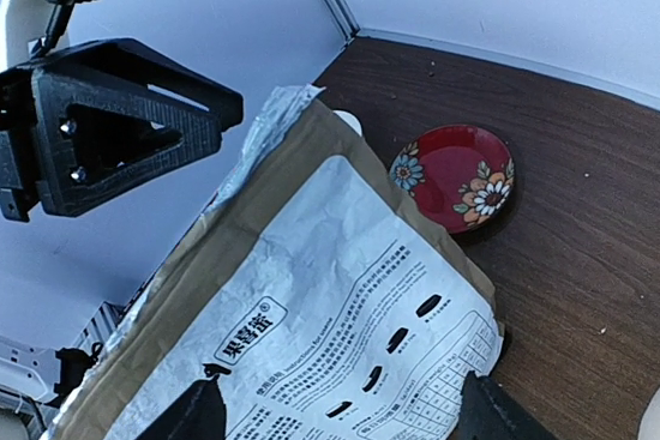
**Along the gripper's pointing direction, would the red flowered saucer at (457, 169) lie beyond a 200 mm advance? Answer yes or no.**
yes

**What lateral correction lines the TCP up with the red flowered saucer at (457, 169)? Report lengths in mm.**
147 mm to the right

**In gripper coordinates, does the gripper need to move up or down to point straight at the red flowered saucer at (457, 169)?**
down

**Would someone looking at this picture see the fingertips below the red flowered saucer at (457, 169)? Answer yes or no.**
yes

